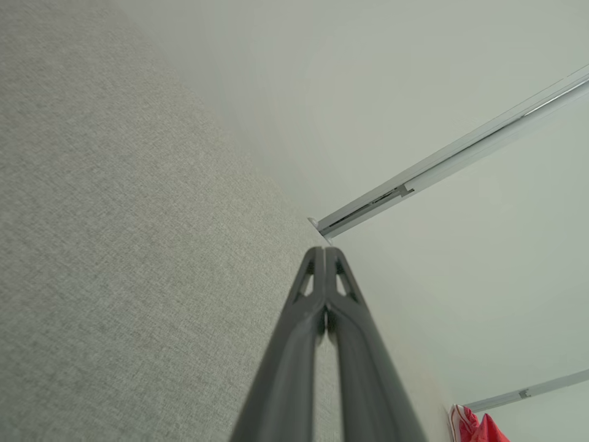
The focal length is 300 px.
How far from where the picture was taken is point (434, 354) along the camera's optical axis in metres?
1.034

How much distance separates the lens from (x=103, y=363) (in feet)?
0.516

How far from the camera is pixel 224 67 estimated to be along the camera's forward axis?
0.678 metres

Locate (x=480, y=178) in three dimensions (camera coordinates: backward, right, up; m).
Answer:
(-0.710, 0.474, 0.109)

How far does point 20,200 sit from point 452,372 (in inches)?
52.41

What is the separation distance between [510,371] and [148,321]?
1360 millimetres

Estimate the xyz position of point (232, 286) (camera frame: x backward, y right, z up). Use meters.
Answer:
(-0.251, -0.049, -0.054)

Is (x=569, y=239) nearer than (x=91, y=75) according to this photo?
No

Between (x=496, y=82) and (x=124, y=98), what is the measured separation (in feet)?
2.302

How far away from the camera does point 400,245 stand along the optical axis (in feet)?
2.739

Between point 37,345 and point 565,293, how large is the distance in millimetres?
1217

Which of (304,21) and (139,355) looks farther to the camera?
(304,21)

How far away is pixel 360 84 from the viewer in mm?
653

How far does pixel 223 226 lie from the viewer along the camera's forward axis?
283 mm

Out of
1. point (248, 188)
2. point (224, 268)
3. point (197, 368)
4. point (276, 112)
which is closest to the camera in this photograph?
point (197, 368)

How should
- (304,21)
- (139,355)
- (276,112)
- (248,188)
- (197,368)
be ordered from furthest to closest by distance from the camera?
(276,112), (304,21), (248,188), (197,368), (139,355)

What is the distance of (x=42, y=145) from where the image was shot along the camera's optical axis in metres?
0.192

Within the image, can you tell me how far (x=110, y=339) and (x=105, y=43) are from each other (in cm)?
27.5

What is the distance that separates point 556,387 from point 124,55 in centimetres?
156.9

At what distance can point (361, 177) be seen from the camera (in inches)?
29.81

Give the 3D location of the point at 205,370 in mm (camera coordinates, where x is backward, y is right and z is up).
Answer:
(-196, -56, -96)

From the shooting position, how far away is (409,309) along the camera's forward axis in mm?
946
